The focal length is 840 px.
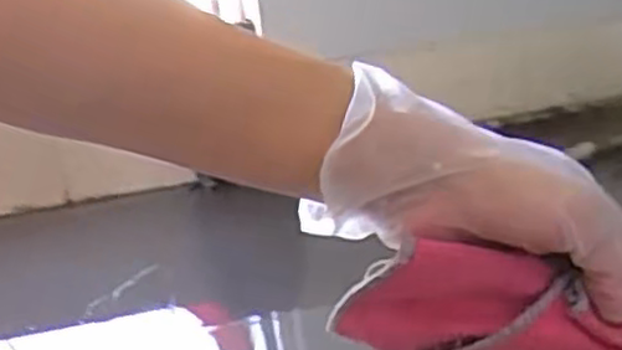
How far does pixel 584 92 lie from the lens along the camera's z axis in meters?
1.47

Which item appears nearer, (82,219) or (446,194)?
(446,194)

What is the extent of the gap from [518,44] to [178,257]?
682mm

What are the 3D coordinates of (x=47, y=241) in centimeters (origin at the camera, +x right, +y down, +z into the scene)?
(-46.8, 11.7, 148.6)

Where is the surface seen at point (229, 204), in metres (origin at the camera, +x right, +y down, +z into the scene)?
(-0.144, 0.051, 1.471)

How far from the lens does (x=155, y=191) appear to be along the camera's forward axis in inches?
58.16

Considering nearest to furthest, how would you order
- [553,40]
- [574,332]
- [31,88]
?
[31,88] → [574,332] → [553,40]

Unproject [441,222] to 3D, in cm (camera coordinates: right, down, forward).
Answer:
(5.0, 1.8, 32.5)

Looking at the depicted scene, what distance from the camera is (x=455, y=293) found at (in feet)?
1.11

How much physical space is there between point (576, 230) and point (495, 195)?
3.1cm

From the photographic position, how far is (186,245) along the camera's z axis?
1489 mm

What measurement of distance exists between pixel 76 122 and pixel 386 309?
144 millimetres

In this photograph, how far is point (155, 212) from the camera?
1.47 metres

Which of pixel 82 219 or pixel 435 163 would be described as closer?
pixel 435 163

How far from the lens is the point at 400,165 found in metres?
0.31

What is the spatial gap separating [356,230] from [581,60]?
3.540 feet

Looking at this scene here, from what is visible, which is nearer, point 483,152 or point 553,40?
point 483,152

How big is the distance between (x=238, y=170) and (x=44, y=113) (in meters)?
0.08

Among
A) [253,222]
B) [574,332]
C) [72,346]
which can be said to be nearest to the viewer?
[574,332]

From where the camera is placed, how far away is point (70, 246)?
148.8 cm

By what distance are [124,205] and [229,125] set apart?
3.931ft

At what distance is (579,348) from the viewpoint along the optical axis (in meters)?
0.33

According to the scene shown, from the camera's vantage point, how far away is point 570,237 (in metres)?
0.32
